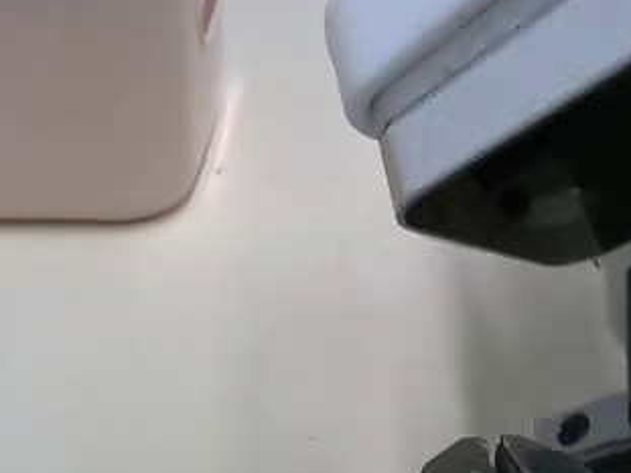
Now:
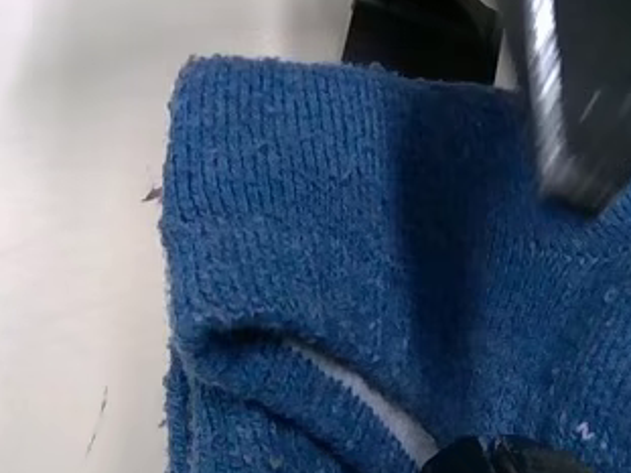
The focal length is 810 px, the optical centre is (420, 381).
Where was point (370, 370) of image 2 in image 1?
out of view
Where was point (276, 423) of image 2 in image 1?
out of view
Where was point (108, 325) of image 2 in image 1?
out of view
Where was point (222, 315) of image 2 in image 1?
out of view
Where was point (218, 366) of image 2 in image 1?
out of view
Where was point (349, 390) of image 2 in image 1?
out of view
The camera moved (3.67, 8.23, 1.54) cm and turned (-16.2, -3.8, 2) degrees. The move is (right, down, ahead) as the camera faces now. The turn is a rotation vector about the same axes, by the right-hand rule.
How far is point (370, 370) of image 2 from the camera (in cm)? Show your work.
Same point in image 1: out of view, so can't triangulate
Depth by eye ~ 9.2 cm
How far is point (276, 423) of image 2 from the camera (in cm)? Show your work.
Same point in image 1: out of view, so can't triangulate
Depth by eye ~ 8.7 cm
